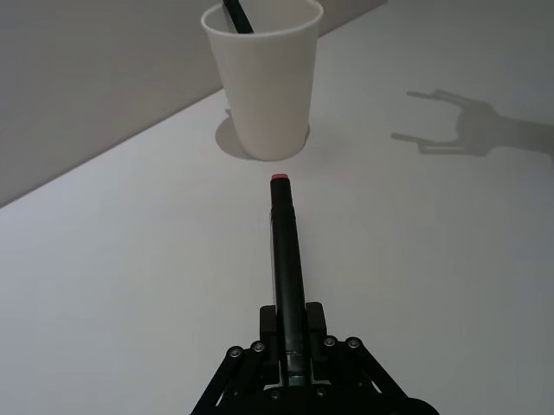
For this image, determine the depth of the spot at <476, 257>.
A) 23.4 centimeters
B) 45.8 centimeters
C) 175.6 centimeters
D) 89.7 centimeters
A
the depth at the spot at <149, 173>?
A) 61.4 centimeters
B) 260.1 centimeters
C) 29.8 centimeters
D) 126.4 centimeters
C
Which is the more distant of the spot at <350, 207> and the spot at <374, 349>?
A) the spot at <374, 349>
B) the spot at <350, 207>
B
